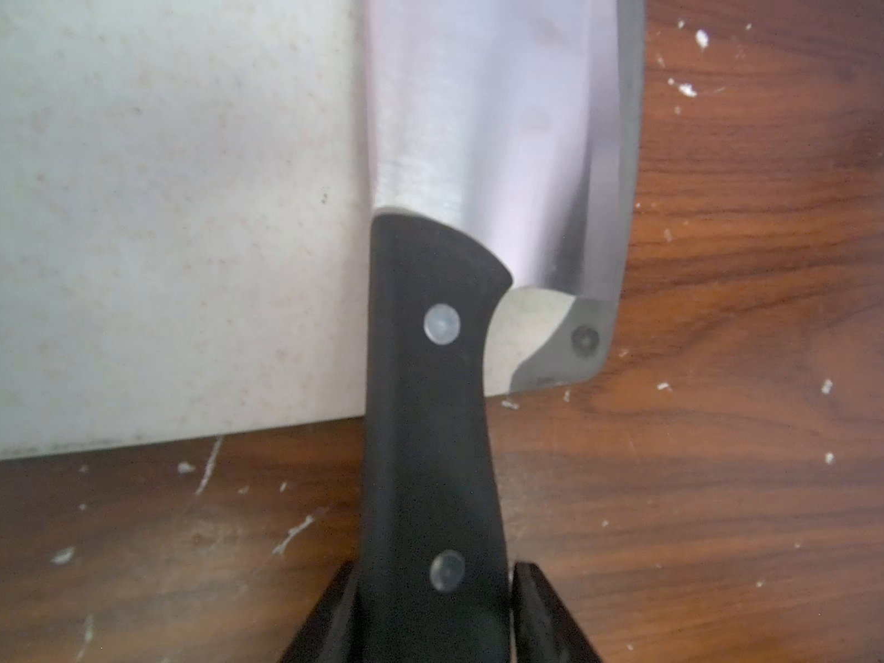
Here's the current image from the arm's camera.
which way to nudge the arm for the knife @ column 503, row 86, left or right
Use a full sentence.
Measured against the claw, the knife @ column 503, row 86 lies right.
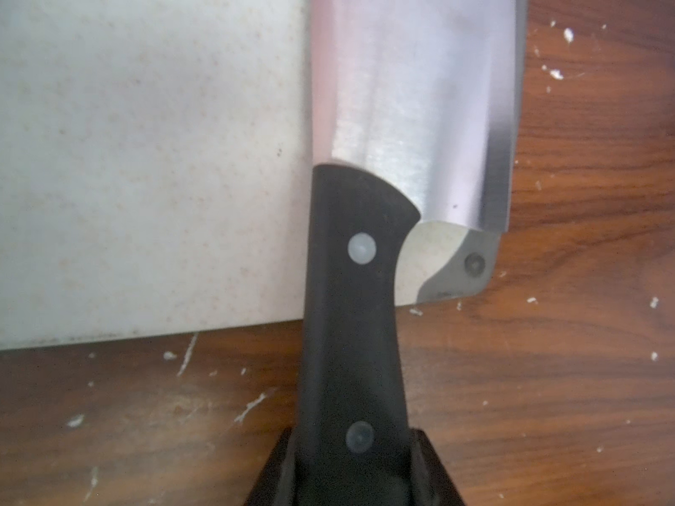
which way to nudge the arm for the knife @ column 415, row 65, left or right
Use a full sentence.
Measured against the claw, the knife @ column 415, row 65 lies right.
